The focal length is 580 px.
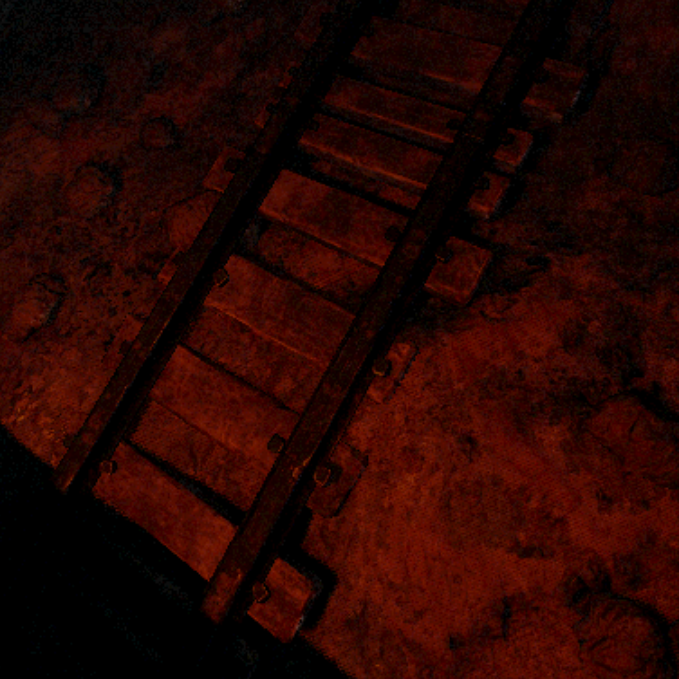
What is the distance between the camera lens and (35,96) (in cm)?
271

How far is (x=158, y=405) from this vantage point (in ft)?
7.23

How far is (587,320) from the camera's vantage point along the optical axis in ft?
6.48

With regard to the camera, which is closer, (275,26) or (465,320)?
(465,320)

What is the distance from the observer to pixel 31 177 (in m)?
2.65

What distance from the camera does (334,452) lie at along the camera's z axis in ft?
6.48

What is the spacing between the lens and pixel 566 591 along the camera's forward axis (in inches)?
72.9

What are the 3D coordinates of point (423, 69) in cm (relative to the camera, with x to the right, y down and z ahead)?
(32, -107, 221)

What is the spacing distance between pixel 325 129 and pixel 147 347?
111cm

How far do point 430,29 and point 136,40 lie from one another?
64.4 inches

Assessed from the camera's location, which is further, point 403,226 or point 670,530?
point 403,226

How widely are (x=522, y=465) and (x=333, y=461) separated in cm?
58

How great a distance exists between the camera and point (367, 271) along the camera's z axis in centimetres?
223

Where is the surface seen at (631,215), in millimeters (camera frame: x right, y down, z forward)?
(1027, -455, 2145)

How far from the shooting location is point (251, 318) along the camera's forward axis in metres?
2.14

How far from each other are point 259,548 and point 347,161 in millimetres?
1420

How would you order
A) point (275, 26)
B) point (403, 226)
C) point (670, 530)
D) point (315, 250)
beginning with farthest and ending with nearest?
point (275, 26) > point (315, 250) > point (403, 226) > point (670, 530)

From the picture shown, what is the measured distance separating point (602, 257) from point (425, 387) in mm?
774

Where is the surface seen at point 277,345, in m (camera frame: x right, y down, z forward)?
(-0.24, 0.01, 2.10)

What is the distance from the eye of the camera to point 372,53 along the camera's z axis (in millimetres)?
2273

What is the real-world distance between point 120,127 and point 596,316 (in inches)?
91.0

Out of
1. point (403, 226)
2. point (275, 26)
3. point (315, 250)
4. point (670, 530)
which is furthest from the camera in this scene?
point (275, 26)
